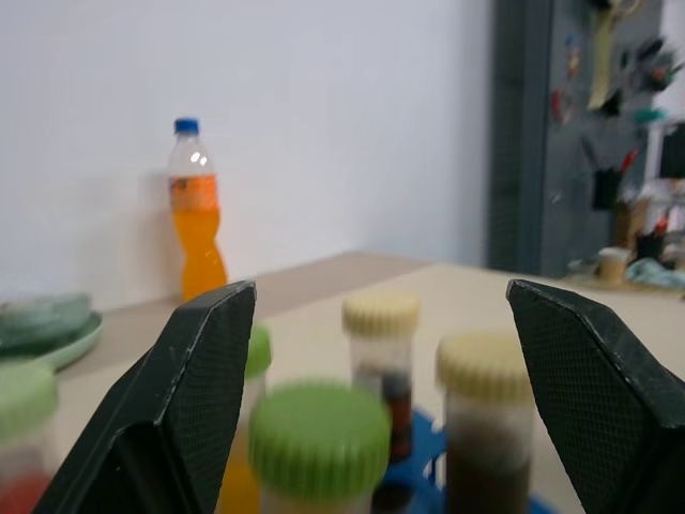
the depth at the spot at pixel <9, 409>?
Its depth is about 0.13 meters.
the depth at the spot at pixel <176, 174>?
Its depth is about 0.54 meters.
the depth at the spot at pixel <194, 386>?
Its depth is about 0.07 meters.
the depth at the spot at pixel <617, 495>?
Its depth is about 0.06 meters.
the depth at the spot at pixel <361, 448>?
Its depth is about 0.10 meters.
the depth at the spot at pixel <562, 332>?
Its depth is about 0.08 meters.
